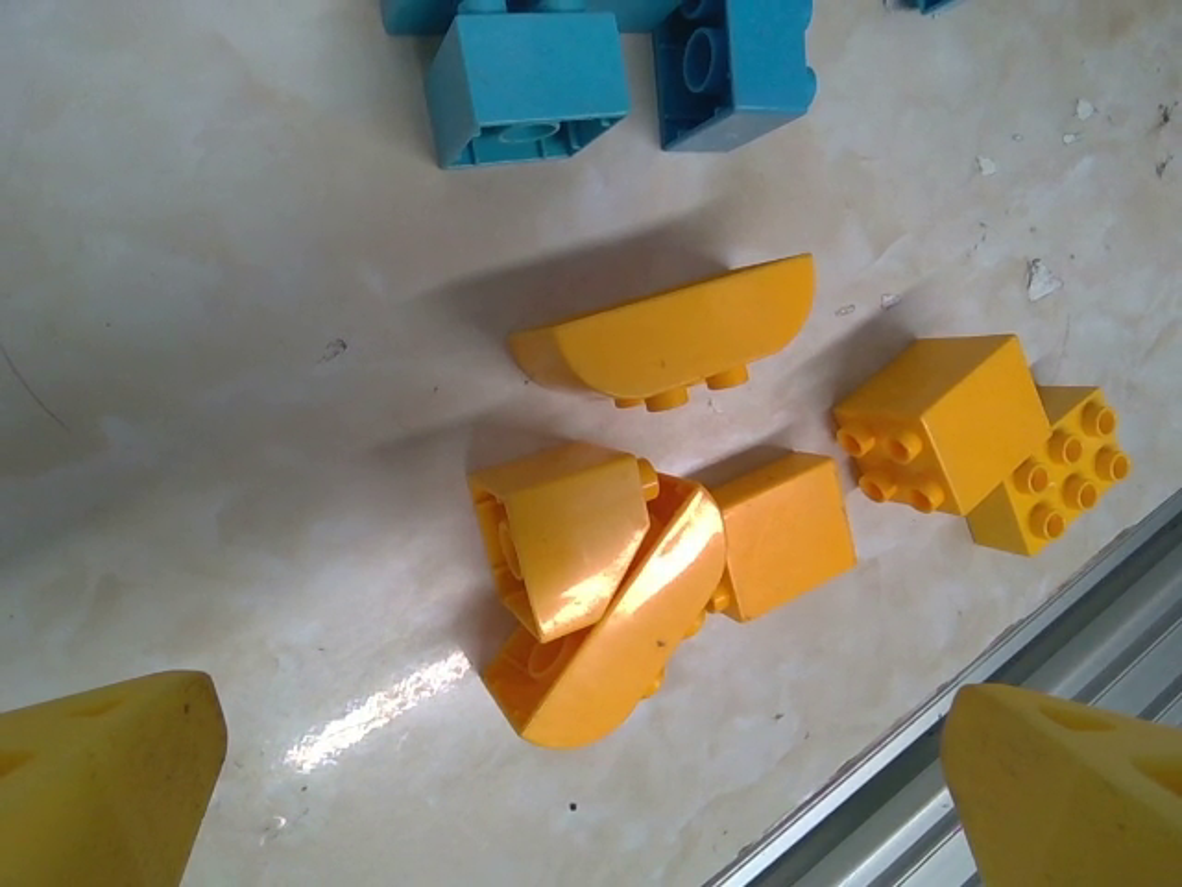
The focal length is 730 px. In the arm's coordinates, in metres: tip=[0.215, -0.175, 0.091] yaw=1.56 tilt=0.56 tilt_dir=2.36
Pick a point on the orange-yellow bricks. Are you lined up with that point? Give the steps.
Orange-yellow bricks: pixel (606, 590)
Where the gripper would land: (445, 577)
Gap right in the image: about 0.025 m
Gap up in the image: about 0.002 m
Image right, in the arm's axes = (cos(yaw), sin(yaw)) = (cos(1.56), sin(1.56)) = (0.011, 1.000)
Image up, in the arm's axes = (-sin(yaw), cos(yaw)) = (-1.000, 0.011)
Move = gap right * image right + gap up * image up = 0.025 * (0.011, 1.000) + 0.002 * (-1.000, 0.011) = (-0.002, 0.025) m
Target = tip + move = (0.215, -0.175) + (-0.002, 0.025) = (0.213, -0.150) m
Length of the move = sqrt((-0.002)^2 + 0.025^2) = 0.025 m
Lined up (within 0.02 m)? 0.025 >= 0.02, so no
